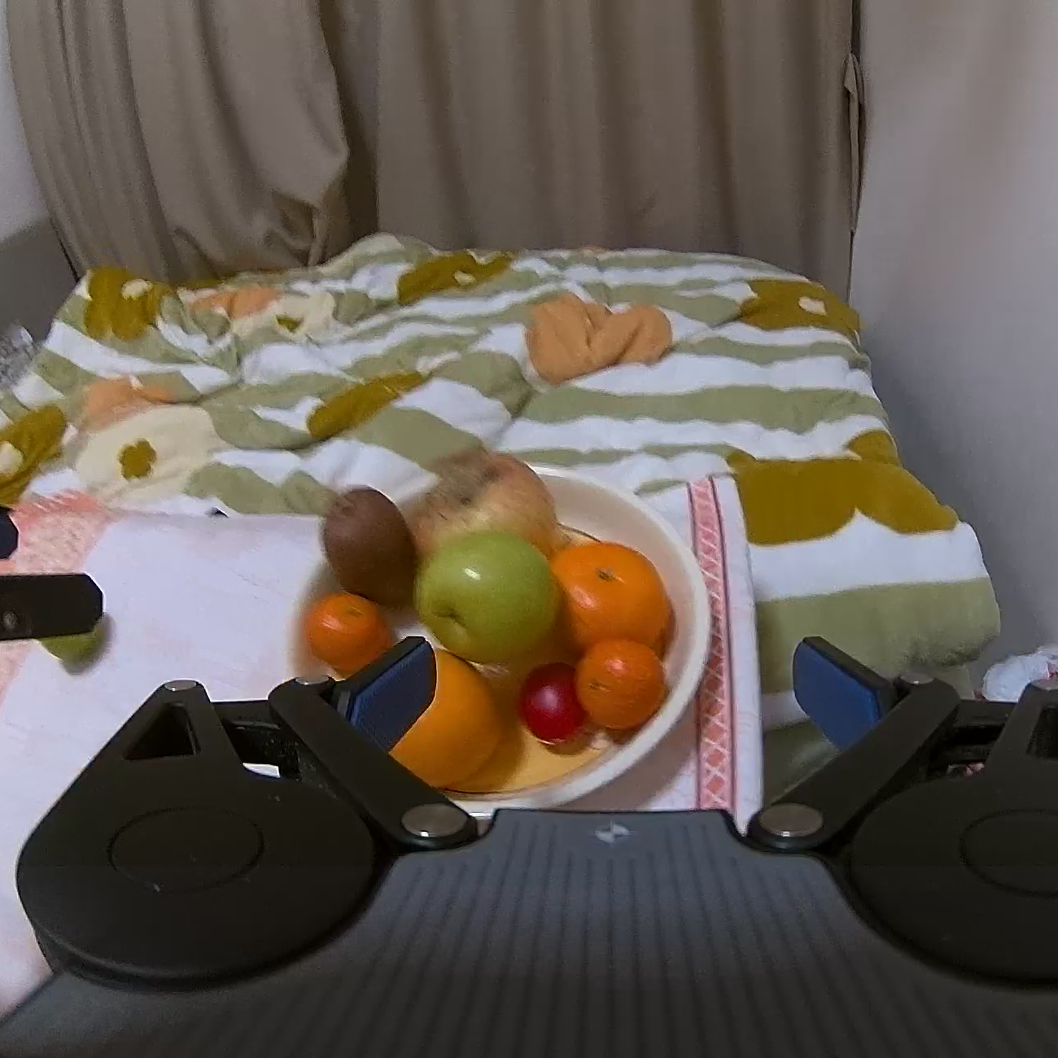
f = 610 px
### Confirm or deny: the tangerine seen at (622, 674) is wider than 2 centimeters. Reply YES or NO.
YES

### Find which of the small red fruit and the cloth seen at (201, 596) lies farther from the camera.
the cloth

### For this image, determine the depth of the tangerine seen at (622, 674).
22.3 centimeters

